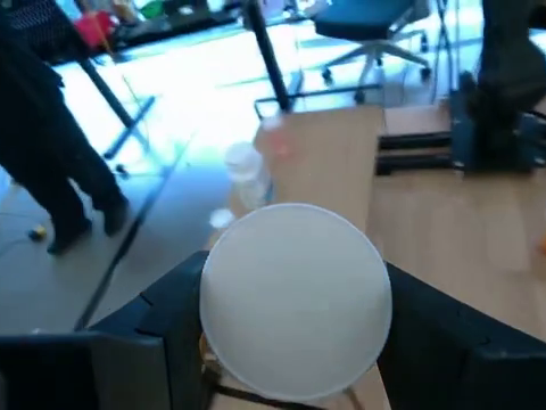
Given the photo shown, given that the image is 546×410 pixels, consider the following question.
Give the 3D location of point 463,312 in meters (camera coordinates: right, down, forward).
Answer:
(0.035, 0.020, 0.068)

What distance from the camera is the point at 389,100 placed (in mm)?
2036

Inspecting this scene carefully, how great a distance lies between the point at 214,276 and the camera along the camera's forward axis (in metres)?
0.09

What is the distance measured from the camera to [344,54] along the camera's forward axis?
2.46 meters

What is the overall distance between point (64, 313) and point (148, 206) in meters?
0.73

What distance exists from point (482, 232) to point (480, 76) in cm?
21.7

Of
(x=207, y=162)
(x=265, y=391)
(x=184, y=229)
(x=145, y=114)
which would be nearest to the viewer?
(x=265, y=391)

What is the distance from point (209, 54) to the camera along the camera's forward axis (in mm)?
3170

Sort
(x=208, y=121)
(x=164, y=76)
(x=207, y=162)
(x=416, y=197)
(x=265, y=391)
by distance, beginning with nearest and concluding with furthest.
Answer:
1. (x=265, y=391)
2. (x=416, y=197)
3. (x=207, y=162)
4. (x=208, y=121)
5. (x=164, y=76)

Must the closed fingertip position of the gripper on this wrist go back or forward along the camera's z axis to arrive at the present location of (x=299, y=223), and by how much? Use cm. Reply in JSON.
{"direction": "back", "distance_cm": 2.0}

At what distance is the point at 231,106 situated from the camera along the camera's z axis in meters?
2.64

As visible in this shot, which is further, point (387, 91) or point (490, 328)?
point (387, 91)

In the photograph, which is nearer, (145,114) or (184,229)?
(184,229)

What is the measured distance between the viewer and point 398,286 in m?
0.08

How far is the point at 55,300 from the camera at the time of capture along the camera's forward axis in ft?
6.33

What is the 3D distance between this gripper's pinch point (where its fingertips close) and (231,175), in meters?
0.35

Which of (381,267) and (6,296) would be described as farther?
(6,296)

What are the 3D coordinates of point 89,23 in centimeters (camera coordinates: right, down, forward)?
(-95.0, -93.6, 185.5)

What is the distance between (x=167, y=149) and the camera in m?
2.54

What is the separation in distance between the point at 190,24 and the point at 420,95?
4.038ft

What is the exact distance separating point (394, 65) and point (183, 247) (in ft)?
5.36

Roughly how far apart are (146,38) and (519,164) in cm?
178.2

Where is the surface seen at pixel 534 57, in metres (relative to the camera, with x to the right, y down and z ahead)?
(0.333, -0.188, 0.481)

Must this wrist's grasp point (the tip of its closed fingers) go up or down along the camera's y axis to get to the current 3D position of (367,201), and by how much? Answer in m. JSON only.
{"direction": "up", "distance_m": 0.025}

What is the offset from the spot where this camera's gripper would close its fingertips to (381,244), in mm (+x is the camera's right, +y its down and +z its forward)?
(159, 40, 457)

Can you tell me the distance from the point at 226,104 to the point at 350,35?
1.10 meters

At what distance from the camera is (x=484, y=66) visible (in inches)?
20.17
